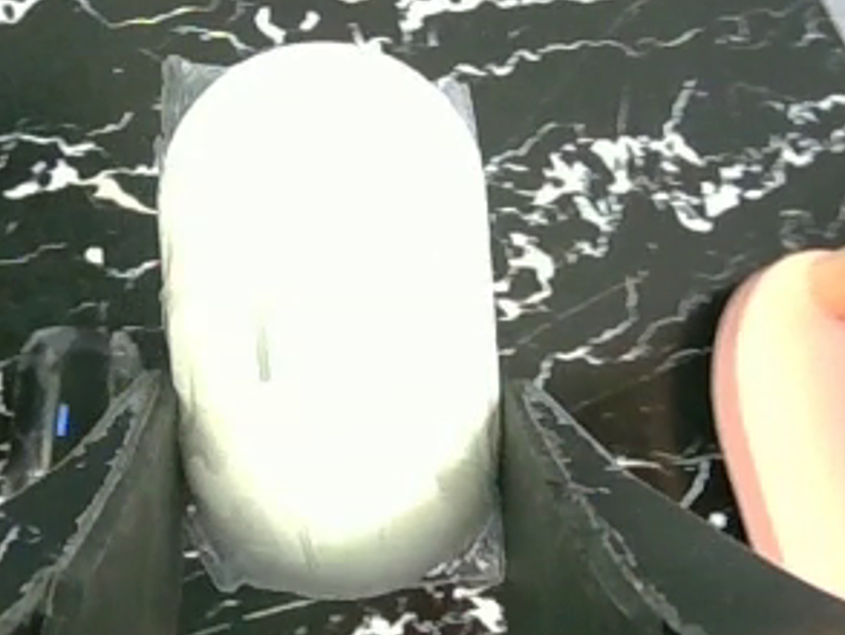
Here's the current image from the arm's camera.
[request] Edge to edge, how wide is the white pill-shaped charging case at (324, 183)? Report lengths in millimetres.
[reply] 38 mm.
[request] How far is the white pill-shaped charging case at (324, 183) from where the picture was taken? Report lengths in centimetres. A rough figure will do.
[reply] 13 cm.
